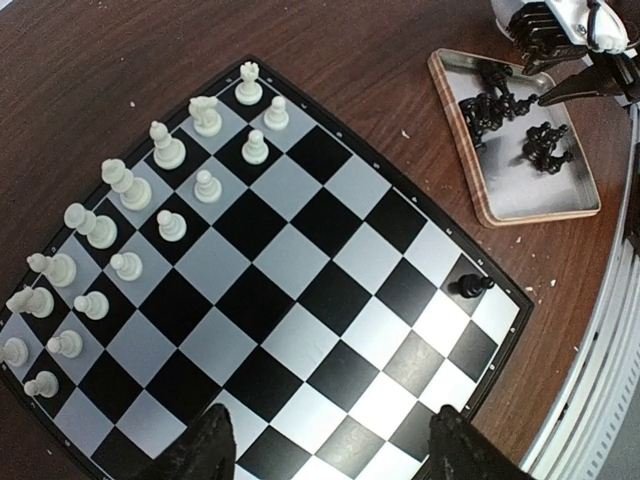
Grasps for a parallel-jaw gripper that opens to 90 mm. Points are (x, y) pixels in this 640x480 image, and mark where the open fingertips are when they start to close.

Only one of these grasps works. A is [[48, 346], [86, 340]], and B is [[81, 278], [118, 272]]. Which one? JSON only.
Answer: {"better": "A", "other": "misses"}

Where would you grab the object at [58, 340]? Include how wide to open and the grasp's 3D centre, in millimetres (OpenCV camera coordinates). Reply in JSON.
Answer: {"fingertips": [[63, 302], [75, 386]], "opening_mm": 48, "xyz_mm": [-146, 53, 144]}

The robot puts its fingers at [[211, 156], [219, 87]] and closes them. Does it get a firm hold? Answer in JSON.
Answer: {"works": true}

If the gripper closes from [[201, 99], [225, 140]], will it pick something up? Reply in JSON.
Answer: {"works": true}

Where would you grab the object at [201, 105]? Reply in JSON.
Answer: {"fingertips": [[194, 145], [220, 97]]}

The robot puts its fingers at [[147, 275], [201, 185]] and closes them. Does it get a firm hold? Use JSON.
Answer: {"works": false, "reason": "blocked"}

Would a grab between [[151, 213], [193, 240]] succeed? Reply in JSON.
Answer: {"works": true}

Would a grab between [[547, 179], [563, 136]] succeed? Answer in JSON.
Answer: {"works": true}

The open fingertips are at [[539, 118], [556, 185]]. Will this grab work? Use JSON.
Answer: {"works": true}

